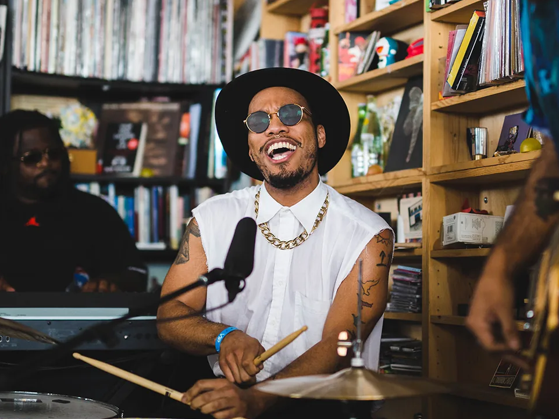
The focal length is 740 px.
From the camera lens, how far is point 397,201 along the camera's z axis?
3271mm

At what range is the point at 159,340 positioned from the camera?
2.43 meters

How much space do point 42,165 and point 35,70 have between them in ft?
2.08

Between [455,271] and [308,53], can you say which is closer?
[455,271]

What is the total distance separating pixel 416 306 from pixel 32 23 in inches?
92.2

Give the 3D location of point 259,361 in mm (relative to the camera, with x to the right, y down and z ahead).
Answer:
(-45, 342, 1668)

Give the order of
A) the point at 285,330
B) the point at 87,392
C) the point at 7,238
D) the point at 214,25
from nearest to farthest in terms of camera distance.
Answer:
the point at 285,330 < the point at 87,392 < the point at 7,238 < the point at 214,25

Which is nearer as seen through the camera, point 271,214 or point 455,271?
point 271,214

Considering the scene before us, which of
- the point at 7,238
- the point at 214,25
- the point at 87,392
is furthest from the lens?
the point at 214,25

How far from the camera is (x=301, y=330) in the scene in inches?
59.1

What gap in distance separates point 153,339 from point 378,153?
136 cm

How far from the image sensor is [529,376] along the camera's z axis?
42.7 inches

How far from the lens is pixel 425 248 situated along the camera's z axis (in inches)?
109

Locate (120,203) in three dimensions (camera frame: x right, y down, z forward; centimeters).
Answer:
(-84, -3, 390)

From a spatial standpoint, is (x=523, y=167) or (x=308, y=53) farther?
(x=308, y=53)

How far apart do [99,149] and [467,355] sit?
2.20 meters

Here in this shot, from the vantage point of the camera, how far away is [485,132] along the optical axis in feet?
8.80

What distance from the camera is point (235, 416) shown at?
167 centimetres

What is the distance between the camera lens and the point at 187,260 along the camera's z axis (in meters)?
2.30

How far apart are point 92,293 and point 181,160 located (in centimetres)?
162

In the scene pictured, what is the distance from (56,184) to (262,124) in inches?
58.0

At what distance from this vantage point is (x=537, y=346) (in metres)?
1.05

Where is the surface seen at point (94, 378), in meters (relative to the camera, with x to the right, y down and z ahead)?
(-0.65, 0.59, 2.61)
